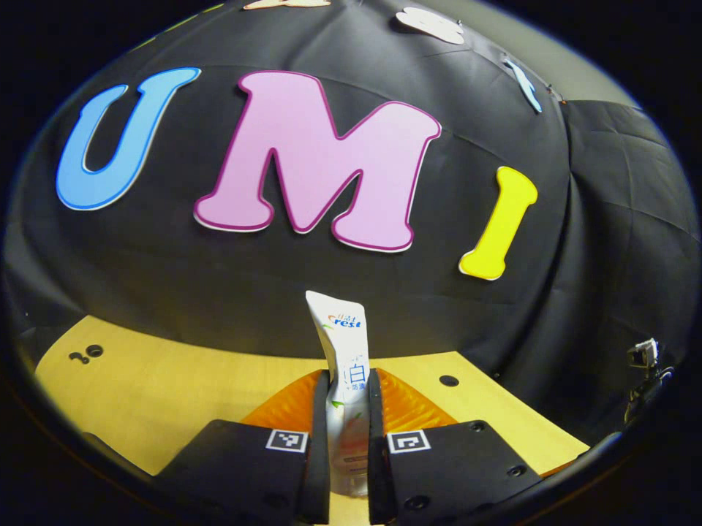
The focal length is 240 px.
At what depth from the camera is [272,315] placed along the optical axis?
1.314ft

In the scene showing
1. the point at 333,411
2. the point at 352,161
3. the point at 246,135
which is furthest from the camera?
the point at 352,161

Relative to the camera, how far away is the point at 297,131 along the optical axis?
0.961 feet

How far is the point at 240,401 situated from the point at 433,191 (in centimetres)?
54.6

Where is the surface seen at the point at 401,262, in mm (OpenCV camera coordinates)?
(94, -1, 423)

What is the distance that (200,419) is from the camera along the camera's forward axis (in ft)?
0.738

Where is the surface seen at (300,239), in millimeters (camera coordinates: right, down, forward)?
(-79, -42, 362)

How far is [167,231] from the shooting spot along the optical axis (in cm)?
28.5

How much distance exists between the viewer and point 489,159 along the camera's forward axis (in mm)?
398

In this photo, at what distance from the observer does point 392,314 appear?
1.518 feet

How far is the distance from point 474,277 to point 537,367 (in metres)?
0.544

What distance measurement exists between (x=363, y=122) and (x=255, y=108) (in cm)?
17.3

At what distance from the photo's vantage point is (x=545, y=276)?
588 mm

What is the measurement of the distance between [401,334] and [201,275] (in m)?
0.430

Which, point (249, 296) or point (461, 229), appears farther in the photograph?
point (461, 229)

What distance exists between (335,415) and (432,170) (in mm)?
426

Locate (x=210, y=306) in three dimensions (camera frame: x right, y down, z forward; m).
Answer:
(-0.253, 0.087, 0.359)

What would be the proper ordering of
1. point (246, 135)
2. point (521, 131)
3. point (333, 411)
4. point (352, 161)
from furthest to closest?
point (521, 131), point (352, 161), point (246, 135), point (333, 411)

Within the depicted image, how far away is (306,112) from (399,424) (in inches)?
16.07

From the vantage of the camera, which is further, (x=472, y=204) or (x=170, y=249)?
(x=472, y=204)

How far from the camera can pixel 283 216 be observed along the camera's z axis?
0.339m

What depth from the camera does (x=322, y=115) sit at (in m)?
0.293
